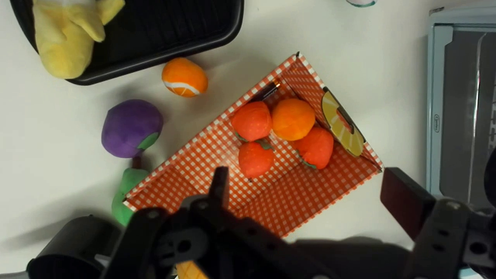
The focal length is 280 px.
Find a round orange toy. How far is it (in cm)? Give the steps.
Location: (293, 119)
Edges: (272, 120), (315, 118)
Apparent size = √((315 - 272)² + (120 - 118)²) = 43 px
True size ≈ 5.5 cm
Depth = focal length × true size / apparent size = 280 × 5.5 / 43 = 35.8 cm
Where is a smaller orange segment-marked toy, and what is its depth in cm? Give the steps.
Location: (184, 78)
Edges: (164, 66), (205, 90)
Apparent size = √((205 - 164)² + (90 - 66)²) = 48 px
True size ≈ 5.6 cm
Depth = focal length × true size / apparent size = 280 × 5.6 / 48 = 32.7 cm
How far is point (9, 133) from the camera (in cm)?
40.2
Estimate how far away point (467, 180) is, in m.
0.376
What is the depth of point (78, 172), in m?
0.430
